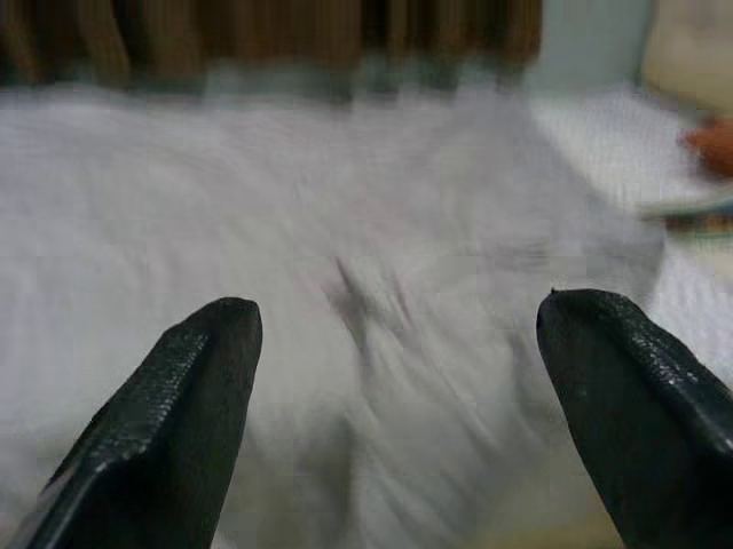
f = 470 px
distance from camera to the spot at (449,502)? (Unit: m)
0.363 m
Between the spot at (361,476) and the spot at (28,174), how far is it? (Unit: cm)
80.5 cm
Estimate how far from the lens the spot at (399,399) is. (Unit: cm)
36.6 cm
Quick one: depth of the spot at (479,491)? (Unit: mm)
366 mm
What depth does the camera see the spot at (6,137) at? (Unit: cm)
90.4 cm
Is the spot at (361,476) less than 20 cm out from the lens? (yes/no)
no
